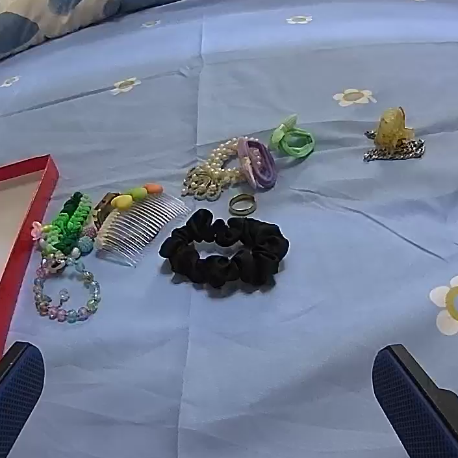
approx. length of the black scrunchie near 256,261: 84 millimeters.
